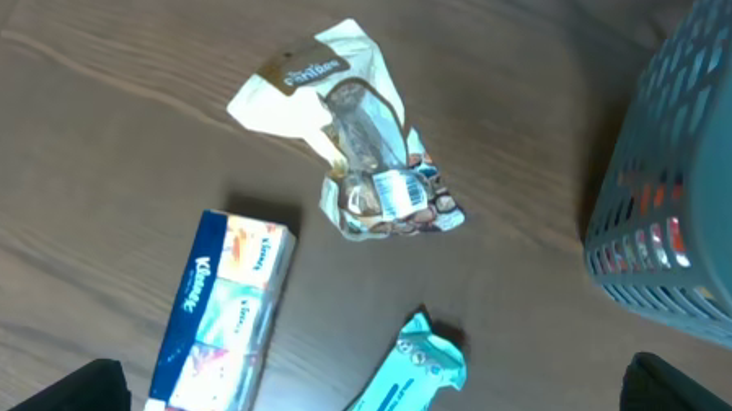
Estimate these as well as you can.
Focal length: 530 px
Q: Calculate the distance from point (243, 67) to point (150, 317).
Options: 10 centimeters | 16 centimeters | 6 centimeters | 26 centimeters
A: 26 centimeters
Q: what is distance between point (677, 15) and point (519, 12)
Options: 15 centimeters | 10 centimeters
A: 15 centimeters
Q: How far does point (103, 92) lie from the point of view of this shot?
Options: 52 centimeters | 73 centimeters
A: 52 centimeters
